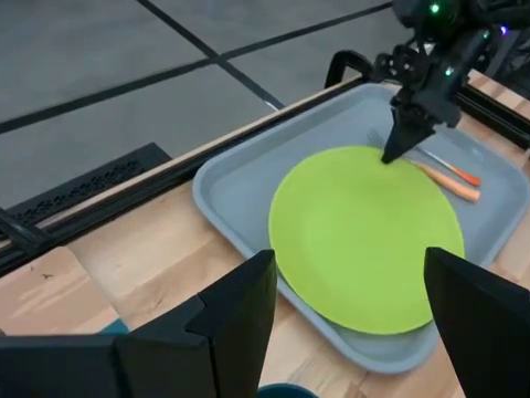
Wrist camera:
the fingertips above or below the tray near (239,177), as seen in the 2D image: below
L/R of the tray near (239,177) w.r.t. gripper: left
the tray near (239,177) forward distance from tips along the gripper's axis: 15.5 inches
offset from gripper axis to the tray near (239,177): left by 4.8 inches / down by 3.4 inches
